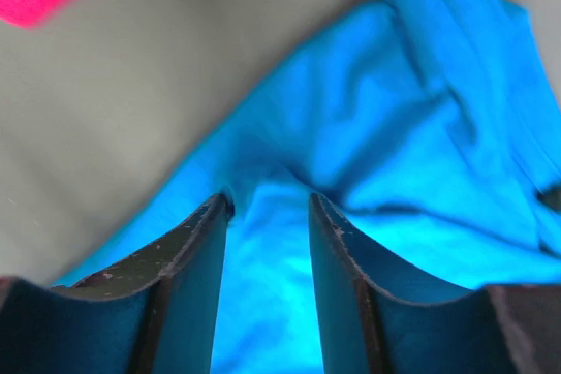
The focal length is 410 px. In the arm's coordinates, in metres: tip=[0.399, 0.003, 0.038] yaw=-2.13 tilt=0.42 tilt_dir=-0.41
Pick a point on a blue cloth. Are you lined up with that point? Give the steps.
Blue cloth: pixel (415, 113)
Where the gripper would land: (268, 188)
Error right in the picture ≈ 0.049 m
Error up in the picture ≈ 0.037 m
Picture right, in the arm's axes = (cos(yaw), sin(yaw)) = (cos(-2.13), sin(-2.13)) = (-0.531, -0.848)
Picture up, in the arm's axes = (-sin(yaw), cos(yaw)) = (0.848, -0.531)
Move = error right × picture right + error up × picture up = 0.049 × (-0.531, -0.848) + 0.037 × (0.848, -0.531) = (0.005, -0.061) m
Target = tip + move = (0.399, 0.003) + (0.005, -0.061) = (0.404, -0.058) m
Length of the move = √(0.005² + (-0.061)²) = 0.061 m
Lined up (within 0.02 m)? 0.061 ≥ 0.02, so no
